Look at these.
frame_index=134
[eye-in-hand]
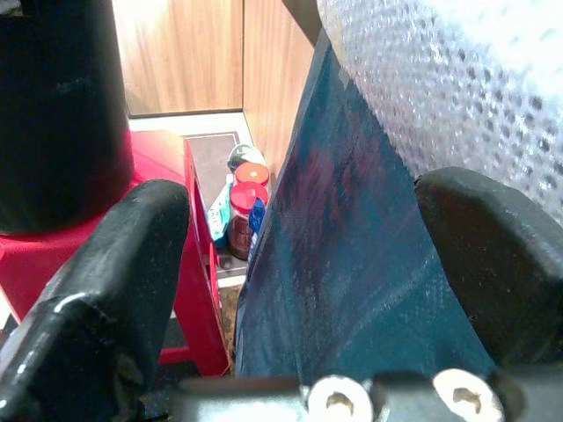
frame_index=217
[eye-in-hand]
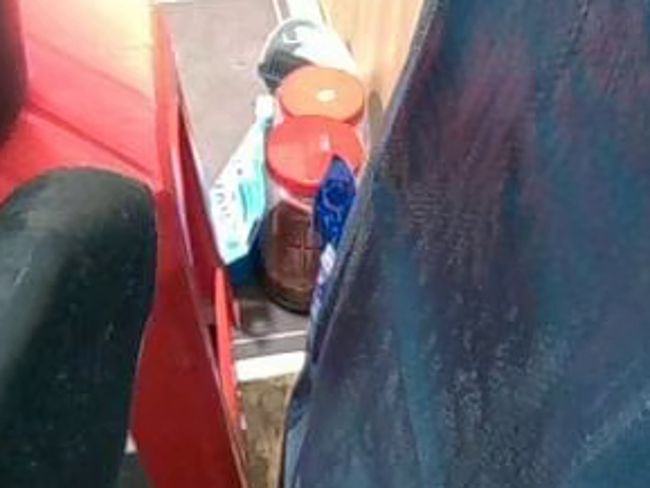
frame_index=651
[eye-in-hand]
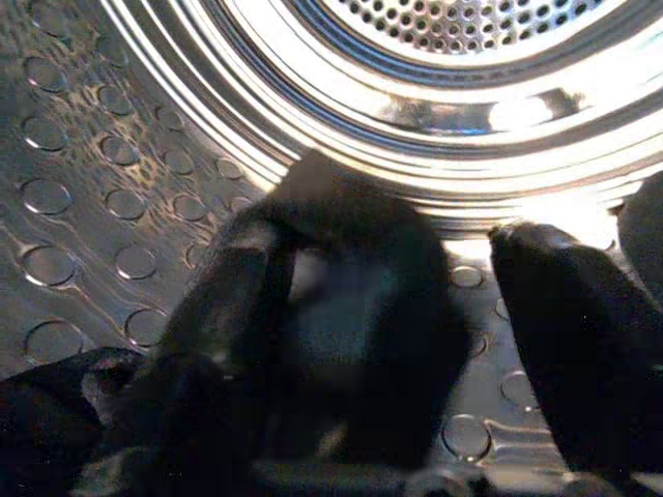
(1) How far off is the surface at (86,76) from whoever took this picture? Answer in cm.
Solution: ~29.6 centimeters
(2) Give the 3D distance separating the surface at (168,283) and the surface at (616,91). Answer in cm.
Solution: ~36.4 centimeters
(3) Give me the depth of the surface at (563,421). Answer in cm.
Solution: ~7.0 centimeters
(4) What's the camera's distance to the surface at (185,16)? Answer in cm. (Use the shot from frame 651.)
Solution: ~34.1 centimeters
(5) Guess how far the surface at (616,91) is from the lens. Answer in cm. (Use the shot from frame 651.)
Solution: ~33.3 centimeters
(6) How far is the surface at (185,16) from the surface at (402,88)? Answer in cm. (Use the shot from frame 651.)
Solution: ~19.5 centimeters
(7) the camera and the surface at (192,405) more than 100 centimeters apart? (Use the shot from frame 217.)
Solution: No
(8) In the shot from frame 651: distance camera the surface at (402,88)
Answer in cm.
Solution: ~38.3 centimeters
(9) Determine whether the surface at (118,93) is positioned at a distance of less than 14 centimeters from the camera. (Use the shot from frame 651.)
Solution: No
